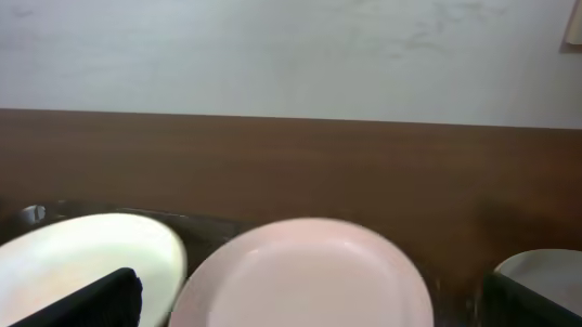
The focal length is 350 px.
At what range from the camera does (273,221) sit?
38.5cm

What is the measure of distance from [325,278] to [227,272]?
0.085 metres

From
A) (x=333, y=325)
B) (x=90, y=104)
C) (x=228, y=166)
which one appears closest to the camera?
(x=333, y=325)

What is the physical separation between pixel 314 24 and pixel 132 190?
357mm

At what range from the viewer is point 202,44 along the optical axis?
1.912 ft

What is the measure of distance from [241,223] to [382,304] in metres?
0.160

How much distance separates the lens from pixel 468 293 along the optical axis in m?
0.293

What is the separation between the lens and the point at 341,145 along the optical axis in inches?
21.05

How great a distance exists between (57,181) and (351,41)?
0.459 metres

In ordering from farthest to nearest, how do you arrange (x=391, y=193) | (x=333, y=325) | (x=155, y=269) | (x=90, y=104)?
(x=90, y=104) → (x=391, y=193) → (x=155, y=269) → (x=333, y=325)

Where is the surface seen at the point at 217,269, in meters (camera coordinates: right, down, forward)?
(-0.062, 0.090, 0.304)

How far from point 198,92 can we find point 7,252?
1.223 feet

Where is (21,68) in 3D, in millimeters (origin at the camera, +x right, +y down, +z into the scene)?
(-484, -171, 647)

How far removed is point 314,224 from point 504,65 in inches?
16.96

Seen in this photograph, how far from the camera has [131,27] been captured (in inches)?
22.98

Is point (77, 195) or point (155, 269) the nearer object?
point (155, 269)

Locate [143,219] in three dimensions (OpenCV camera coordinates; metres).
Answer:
(-0.144, 0.055, 0.351)

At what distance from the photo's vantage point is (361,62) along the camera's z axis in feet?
1.854

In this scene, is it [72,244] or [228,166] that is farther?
[228,166]

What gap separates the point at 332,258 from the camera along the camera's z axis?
317 mm

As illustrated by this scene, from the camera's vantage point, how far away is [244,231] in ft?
1.179

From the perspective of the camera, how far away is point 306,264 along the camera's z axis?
1.027ft

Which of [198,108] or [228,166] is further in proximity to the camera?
[198,108]
